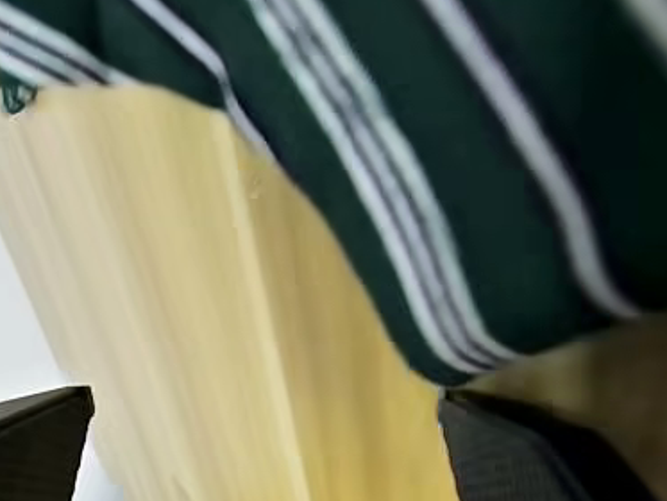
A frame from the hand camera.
[request] Which of the surface at 514,33 and the surface at 245,226 is at the front, depth-wise?
[reply] the surface at 514,33
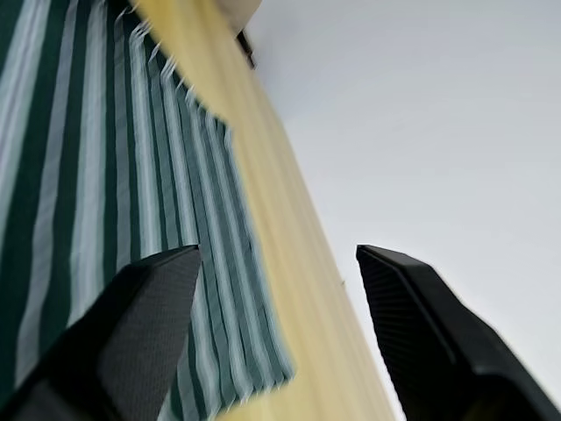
[request] Which of the surface at 256,316 and the surface at 153,343 is at the front, depth-wise?
[reply] the surface at 153,343
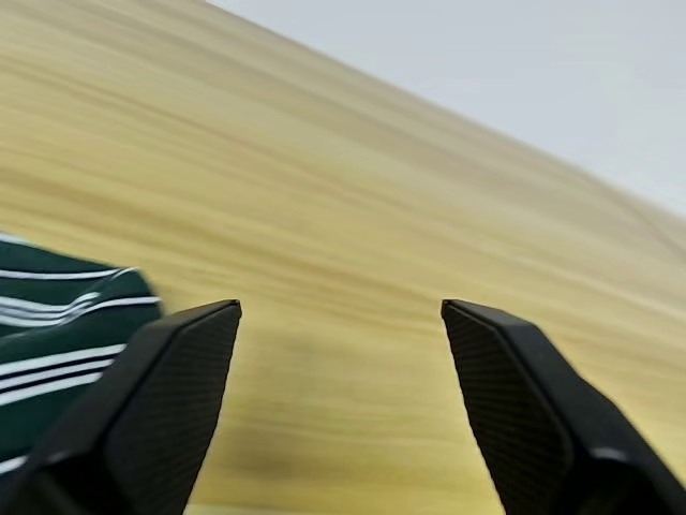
[request] Which of the surface at 15,442 and the surface at 358,282 is at the front, depth-wise?
[reply] the surface at 15,442
